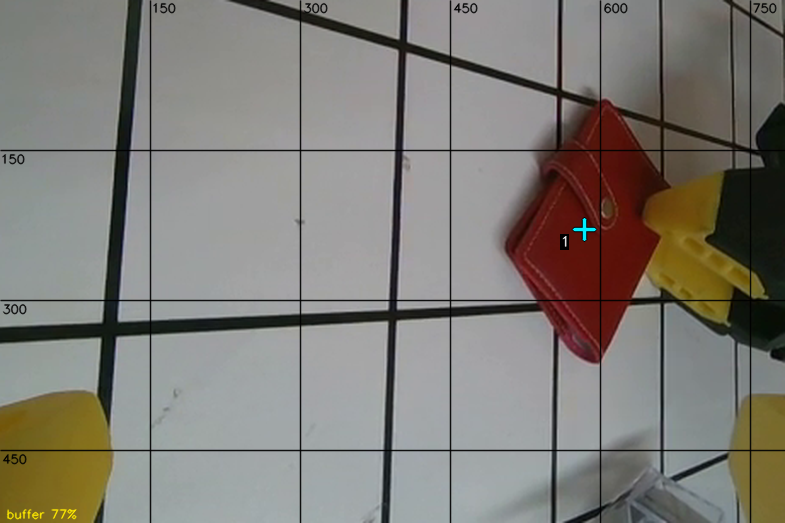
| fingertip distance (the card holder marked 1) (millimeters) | 226 |
